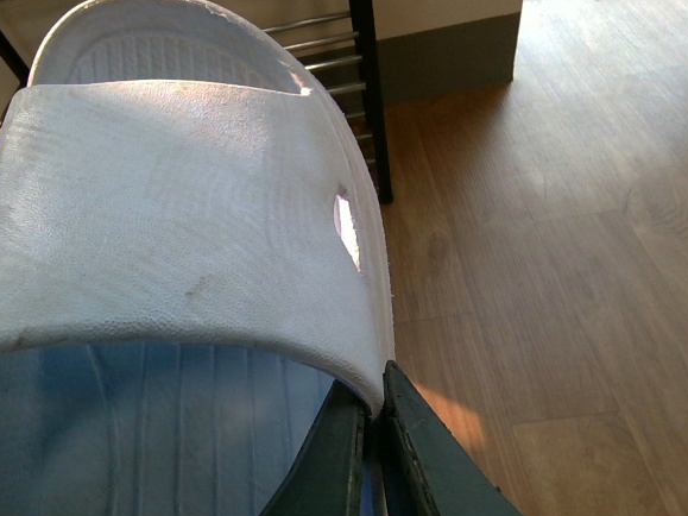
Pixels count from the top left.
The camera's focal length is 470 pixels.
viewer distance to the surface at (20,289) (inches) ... 3
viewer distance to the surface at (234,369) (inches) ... 5
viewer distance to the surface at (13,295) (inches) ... 3
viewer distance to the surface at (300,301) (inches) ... 3
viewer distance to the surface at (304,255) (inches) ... 3
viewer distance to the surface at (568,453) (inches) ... 20
